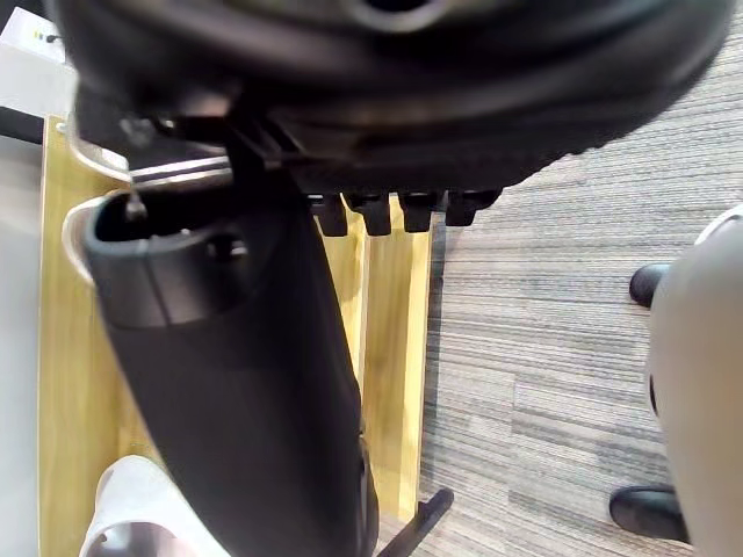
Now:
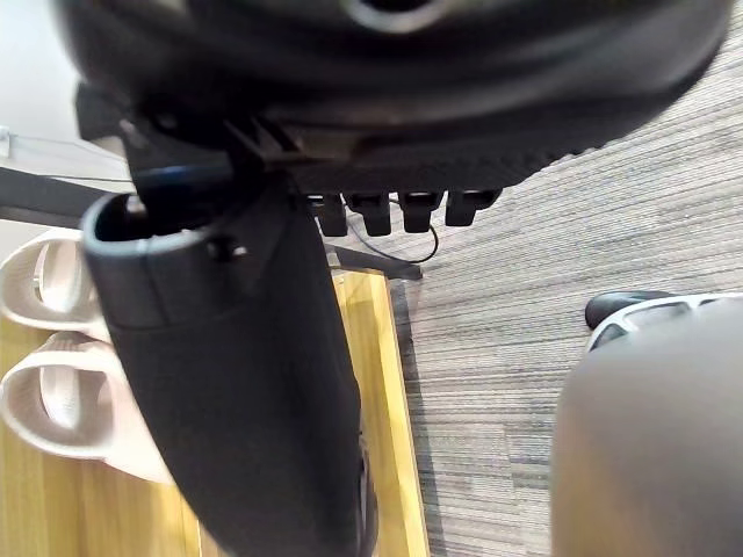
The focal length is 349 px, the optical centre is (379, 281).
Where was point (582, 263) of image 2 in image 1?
[642, 228]
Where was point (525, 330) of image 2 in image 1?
[562, 287]
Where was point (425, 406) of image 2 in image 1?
[441, 345]
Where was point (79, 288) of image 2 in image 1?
hidden
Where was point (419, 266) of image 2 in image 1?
hidden
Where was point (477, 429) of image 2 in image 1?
[488, 374]
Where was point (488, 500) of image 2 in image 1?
[482, 439]
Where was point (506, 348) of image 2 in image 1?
[537, 303]
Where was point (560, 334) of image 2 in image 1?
[597, 298]
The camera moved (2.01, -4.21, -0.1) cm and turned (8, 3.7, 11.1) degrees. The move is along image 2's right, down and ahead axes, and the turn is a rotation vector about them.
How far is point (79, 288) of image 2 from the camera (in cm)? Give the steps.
Same point in image 1: hidden, so can't triangulate
Depth by eye: about 27.6 cm
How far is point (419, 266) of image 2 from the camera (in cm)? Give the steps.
Same point in image 1: hidden, so can't triangulate
Depth by eye: about 66.0 cm
